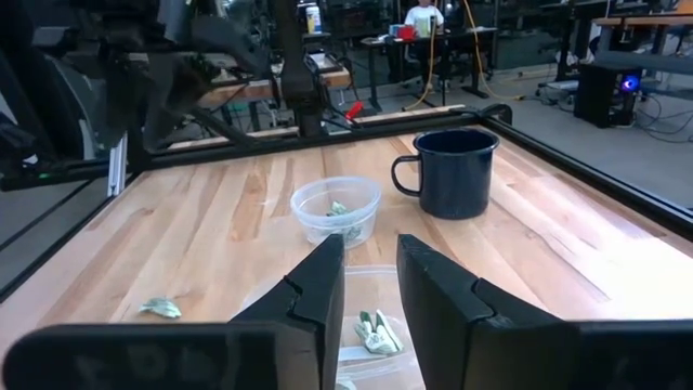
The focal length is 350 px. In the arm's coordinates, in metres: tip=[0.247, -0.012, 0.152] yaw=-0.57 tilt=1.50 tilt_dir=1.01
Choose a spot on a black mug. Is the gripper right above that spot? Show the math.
Black mug: pixel (449, 171)
Where the gripper would land: below the image
Error right in the image: about 0.098 m
Error up in the image: about 0.291 m
Image right, in the arm's axes = (cos(yaw), sin(yaw)) = (cos(-0.57), sin(-0.57)) = (0.842, -0.540)
Image up, in the arm's axes = (-sin(yaw), cos(yaw)) = (0.540, 0.842)
Move = error right * image right + error up * image up = 0.098 * (0.842, -0.540) + 0.291 * (0.540, 0.842) = (0.240, 0.192) m
Goal = tip + move = (0.247, -0.012) + (0.240, 0.192) = (0.487, 0.180) m
Length of the move = sqrt(0.240^2 + 0.192^2) = 0.307 m
Lined up (within 0.02 m)? 0.307 >= 0.02, so no
